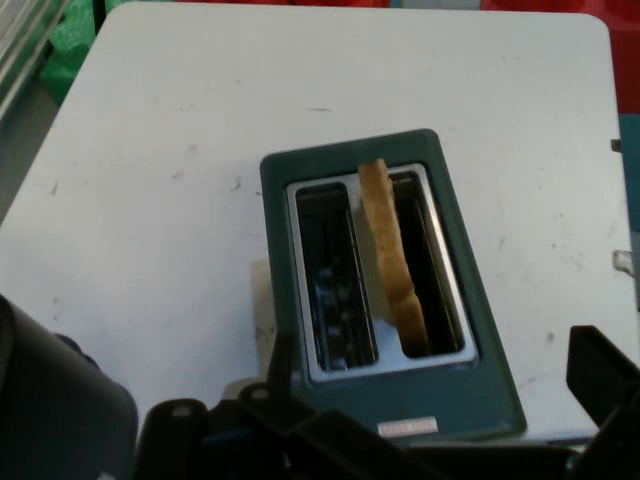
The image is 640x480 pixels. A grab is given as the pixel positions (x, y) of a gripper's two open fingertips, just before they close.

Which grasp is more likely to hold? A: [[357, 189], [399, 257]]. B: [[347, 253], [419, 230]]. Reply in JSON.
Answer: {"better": "B", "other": "finger_hits_object"}

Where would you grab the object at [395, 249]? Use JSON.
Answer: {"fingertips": [[350, 248], [414, 234]]}

